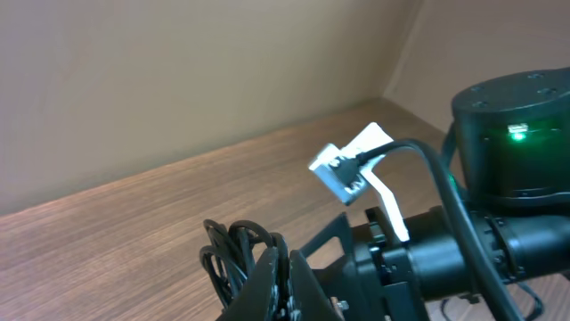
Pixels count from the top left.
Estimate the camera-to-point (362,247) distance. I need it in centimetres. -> 16.6
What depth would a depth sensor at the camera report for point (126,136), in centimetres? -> 49.0
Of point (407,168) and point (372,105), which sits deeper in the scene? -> point (372,105)
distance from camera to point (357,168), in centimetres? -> 18.9
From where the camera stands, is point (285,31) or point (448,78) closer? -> point (285,31)
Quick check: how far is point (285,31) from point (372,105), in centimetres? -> 45.1
